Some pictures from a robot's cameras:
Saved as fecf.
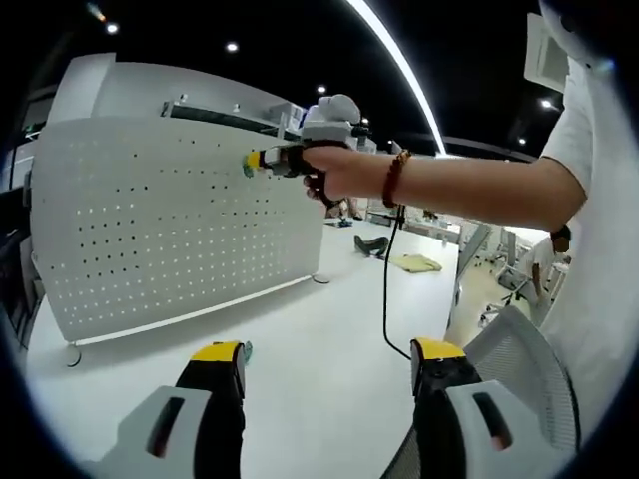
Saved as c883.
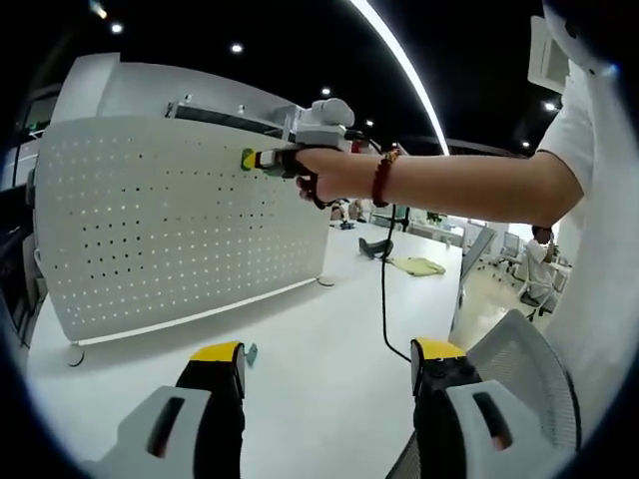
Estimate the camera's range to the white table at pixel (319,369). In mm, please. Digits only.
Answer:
300
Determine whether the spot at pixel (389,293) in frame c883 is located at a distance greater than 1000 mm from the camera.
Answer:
no
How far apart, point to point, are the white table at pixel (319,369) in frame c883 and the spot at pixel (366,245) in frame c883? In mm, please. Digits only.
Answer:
705
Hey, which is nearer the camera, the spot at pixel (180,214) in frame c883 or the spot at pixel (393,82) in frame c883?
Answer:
spot at pixel (180,214) in frame c883
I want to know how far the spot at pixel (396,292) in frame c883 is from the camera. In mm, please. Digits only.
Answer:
623
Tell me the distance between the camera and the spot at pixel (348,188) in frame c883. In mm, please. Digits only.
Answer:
228
